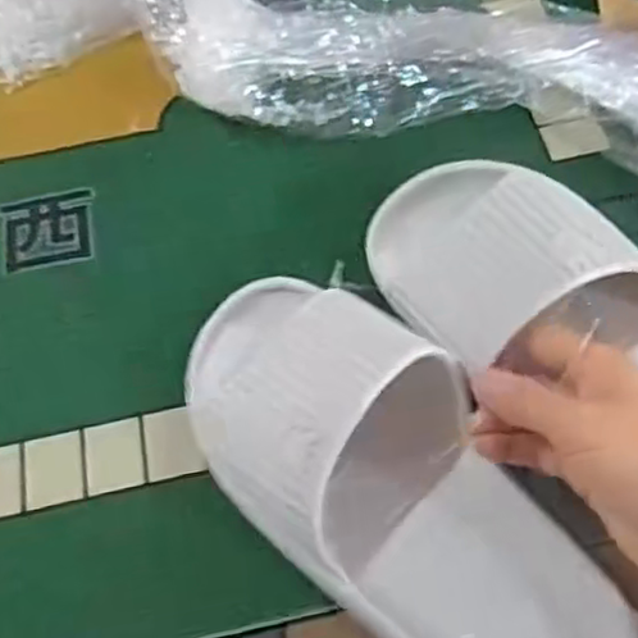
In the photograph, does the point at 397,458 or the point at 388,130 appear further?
the point at 388,130

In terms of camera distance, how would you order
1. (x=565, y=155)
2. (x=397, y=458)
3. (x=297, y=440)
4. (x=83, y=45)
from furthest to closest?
(x=83, y=45), (x=565, y=155), (x=397, y=458), (x=297, y=440)

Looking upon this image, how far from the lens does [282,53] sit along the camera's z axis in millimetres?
549

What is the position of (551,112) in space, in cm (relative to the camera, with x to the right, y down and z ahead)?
(14.5, -12.9, 52.6)

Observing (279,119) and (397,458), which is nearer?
(397,458)

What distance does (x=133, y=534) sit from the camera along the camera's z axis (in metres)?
0.439

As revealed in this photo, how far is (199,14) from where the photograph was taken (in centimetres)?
54.7

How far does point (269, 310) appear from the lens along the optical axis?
456mm

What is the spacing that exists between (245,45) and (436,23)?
12.3 centimetres

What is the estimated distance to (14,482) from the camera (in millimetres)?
459

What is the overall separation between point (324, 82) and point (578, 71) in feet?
0.514

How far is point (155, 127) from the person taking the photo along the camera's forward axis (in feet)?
1.903

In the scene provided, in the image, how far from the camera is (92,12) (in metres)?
0.631

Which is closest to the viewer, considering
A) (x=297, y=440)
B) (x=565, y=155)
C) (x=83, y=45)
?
(x=297, y=440)

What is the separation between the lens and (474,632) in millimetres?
372

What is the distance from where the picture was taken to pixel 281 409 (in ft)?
1.296

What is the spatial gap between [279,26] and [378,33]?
0.205 ft

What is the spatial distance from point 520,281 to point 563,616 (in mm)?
154

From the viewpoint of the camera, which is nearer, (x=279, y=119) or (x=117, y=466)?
(x=117, y=466)

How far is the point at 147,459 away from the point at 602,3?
42.7cm

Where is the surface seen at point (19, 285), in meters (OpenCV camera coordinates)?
(-0.172, -0.019, 0.524)

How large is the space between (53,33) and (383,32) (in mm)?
233

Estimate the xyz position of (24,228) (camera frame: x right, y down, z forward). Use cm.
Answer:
(-17.5, -5.4, 54.4)
